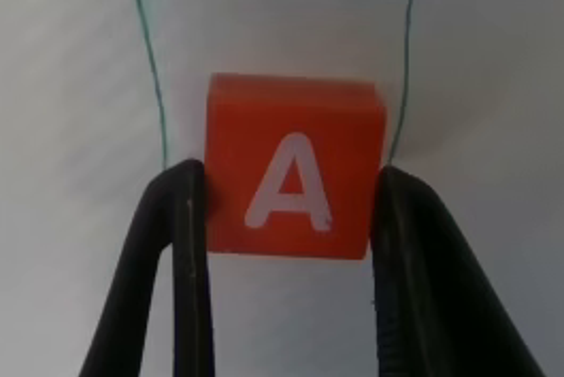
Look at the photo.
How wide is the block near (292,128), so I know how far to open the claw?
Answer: 1 inch
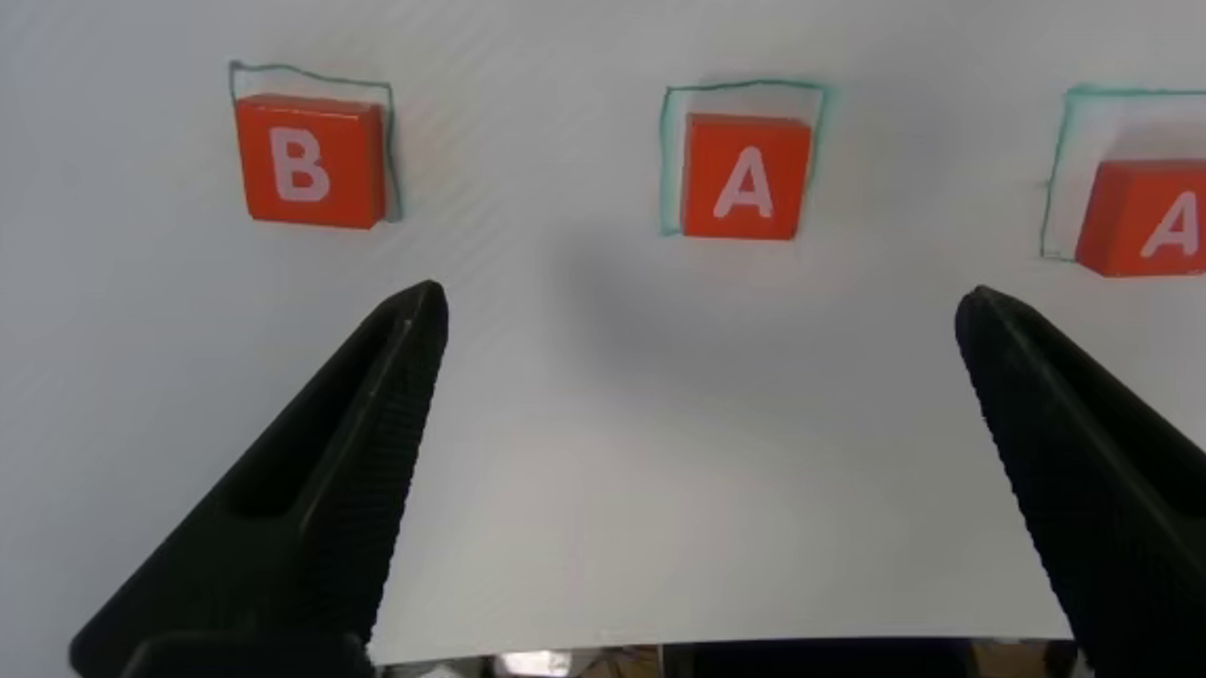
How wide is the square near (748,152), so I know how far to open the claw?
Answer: 1 inch
